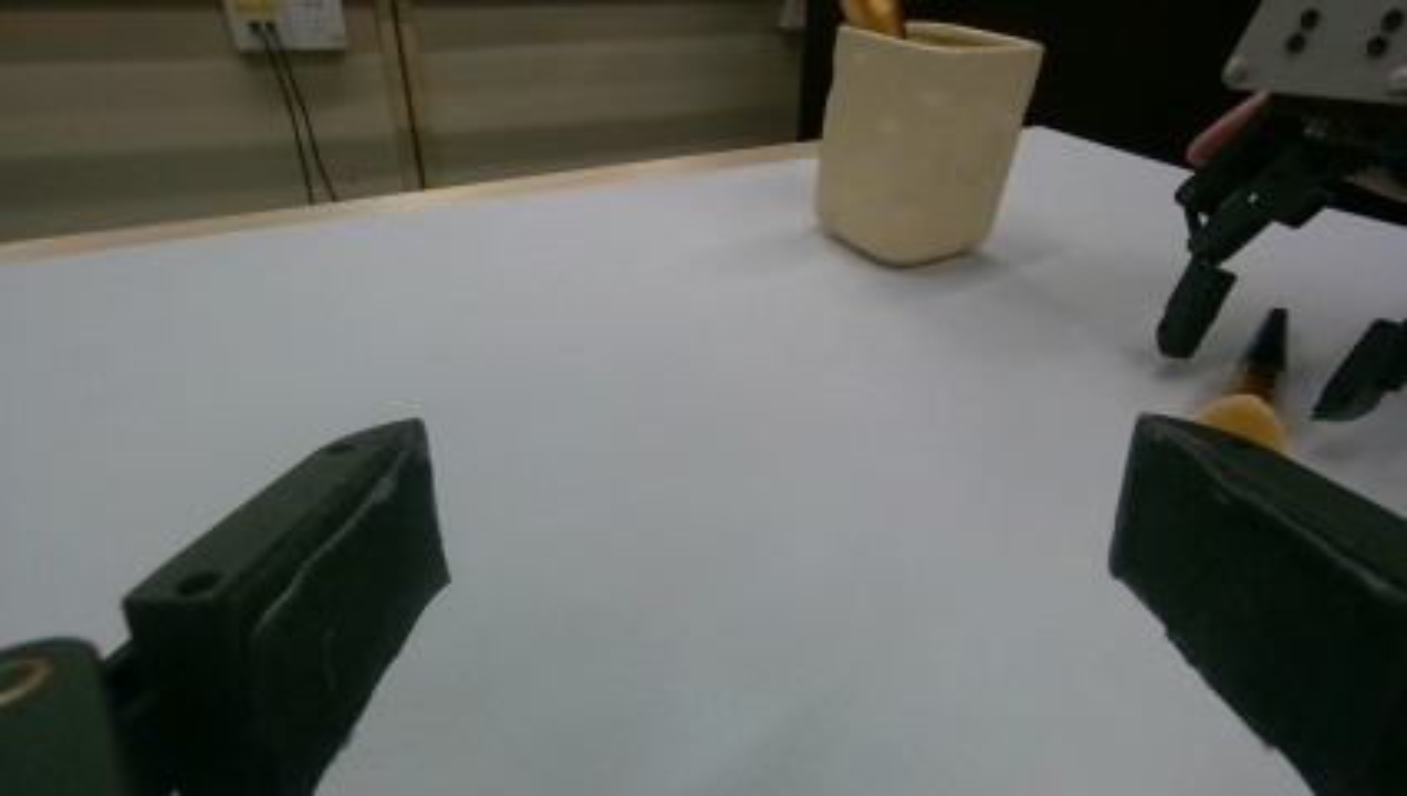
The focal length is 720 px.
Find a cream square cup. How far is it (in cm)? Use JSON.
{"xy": [930, 91], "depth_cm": 33.0}
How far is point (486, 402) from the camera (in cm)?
26.6
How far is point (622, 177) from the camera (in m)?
0.509
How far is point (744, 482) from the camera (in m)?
0.237
